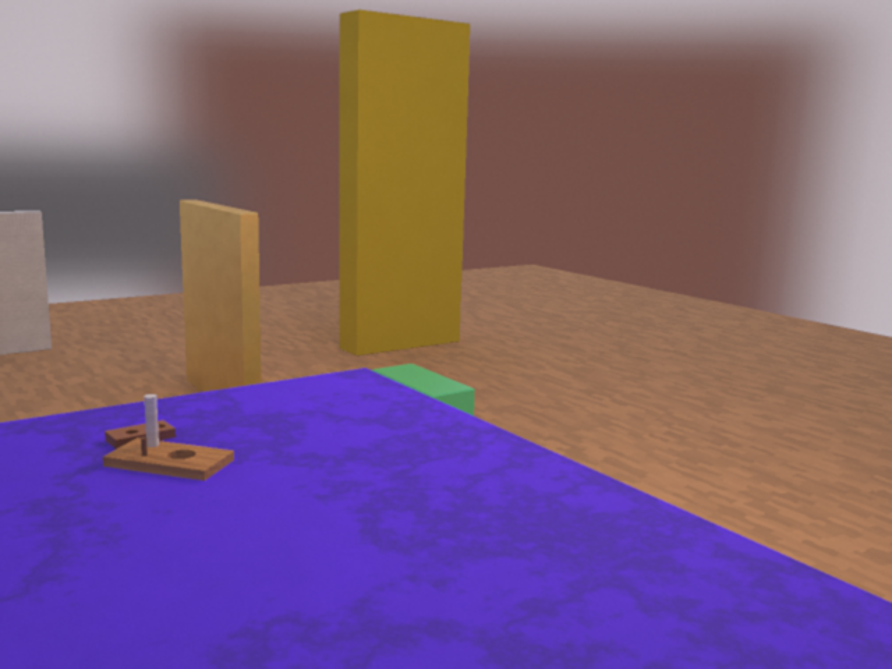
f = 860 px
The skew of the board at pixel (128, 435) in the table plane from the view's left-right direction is 40 deg.
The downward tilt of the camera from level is 13 deg.
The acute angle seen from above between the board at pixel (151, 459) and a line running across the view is 15 deg.
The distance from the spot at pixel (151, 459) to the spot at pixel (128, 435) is 7.6 centimetres.
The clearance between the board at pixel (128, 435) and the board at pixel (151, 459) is 0.5 centimetres.
